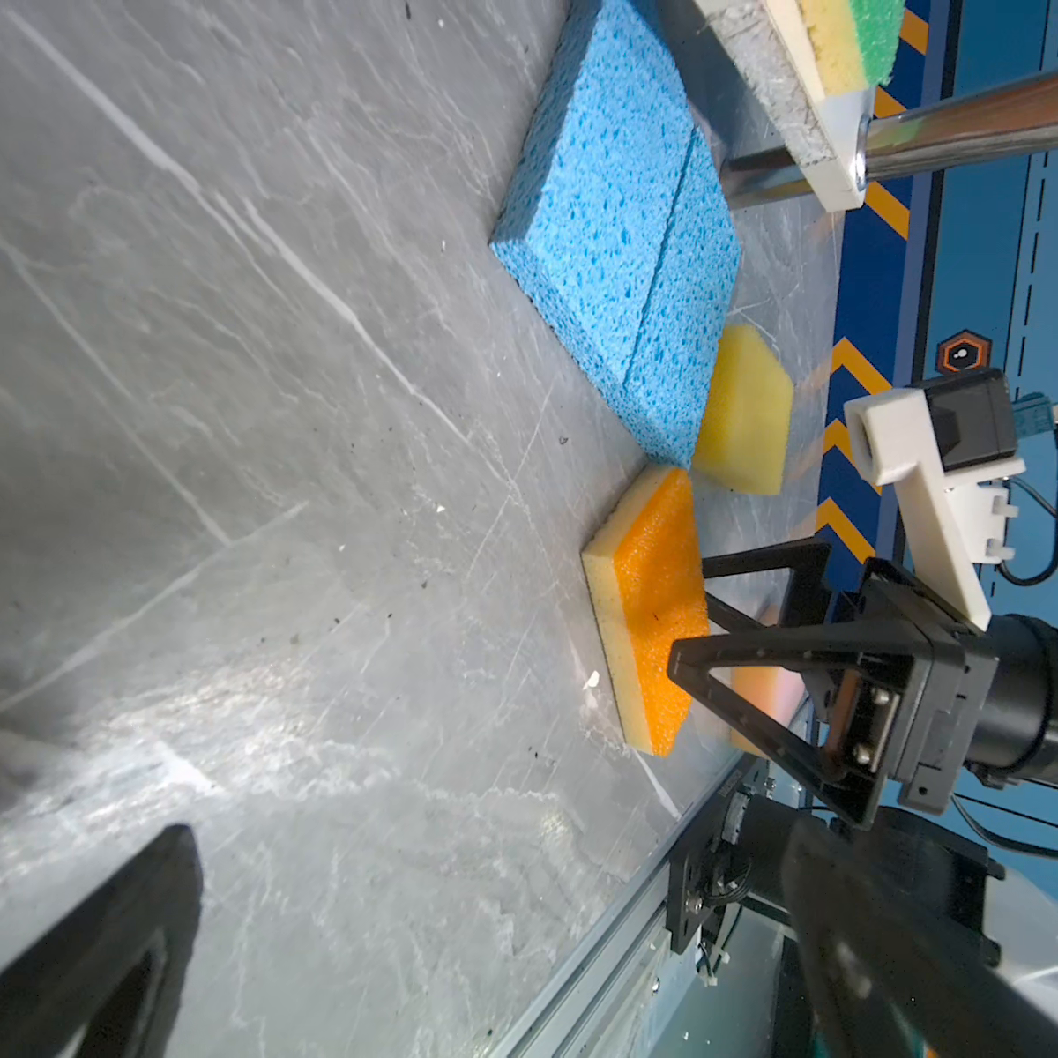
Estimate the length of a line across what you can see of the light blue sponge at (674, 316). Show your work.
Physical span: about 12.7 cm
Endpoints: (641, 445), (714, 167)
Apparent span = sqrt((714 - 641)^2 + (445 - 167)^2) = 287 px
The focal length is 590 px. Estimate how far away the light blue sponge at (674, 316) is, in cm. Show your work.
Depth = focal length * physical span / apparent span = 590 * 12.7 / 287 = 26.1 cm
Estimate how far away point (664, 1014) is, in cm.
38.7
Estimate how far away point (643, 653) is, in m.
0.260
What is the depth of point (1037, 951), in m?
0.321
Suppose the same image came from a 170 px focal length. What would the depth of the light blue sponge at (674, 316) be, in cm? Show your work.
Depth = focal length * physical span / apparent span = 170 * 12.7 / 287 = 7.5 cm
